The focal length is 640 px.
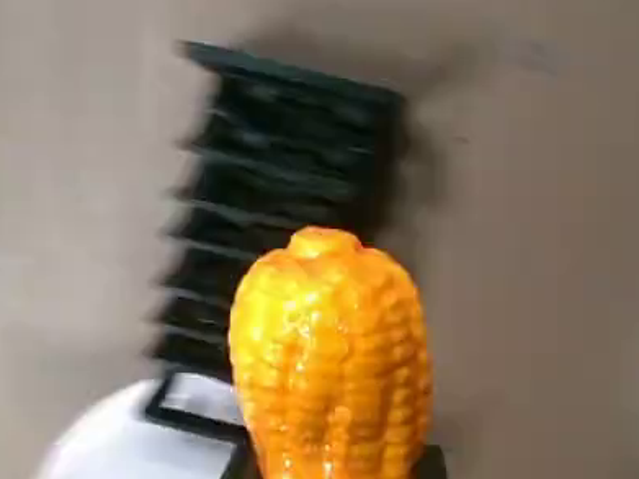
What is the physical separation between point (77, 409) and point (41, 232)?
135 millimetres

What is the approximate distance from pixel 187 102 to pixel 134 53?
0.044 m

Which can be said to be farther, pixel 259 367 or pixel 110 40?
pixel 110 40

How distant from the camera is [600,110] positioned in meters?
0.392

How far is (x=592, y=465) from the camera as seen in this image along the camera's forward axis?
44.7 cm

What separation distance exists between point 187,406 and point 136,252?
0.113m

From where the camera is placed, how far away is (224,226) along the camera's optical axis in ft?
1.315

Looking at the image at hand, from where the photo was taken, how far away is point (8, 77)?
433 millimetres

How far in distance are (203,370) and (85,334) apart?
111 mm

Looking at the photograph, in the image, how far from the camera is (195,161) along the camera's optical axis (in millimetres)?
431

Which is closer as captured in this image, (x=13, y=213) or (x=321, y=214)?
(x=321, y=214)

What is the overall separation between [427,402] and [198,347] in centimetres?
29.1

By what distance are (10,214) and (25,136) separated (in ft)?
0.184

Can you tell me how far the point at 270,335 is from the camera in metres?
0.128

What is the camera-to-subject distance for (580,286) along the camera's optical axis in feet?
1.372

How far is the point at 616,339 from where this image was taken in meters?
0.423

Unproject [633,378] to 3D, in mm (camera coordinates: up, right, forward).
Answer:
(-99, 222, 428)

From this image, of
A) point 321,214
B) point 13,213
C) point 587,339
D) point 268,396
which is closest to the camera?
point 268,396

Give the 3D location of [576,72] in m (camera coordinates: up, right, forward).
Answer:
(0.106, 0.162, 0.389)

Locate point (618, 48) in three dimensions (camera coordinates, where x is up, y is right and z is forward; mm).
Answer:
(120, 187, 382)

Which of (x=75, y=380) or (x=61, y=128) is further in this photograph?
(x=75, y=380)

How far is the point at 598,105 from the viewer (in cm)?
39.1

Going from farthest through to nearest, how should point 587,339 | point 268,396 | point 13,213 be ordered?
1. point 13,213
2. point 587,339
3. point 268,396
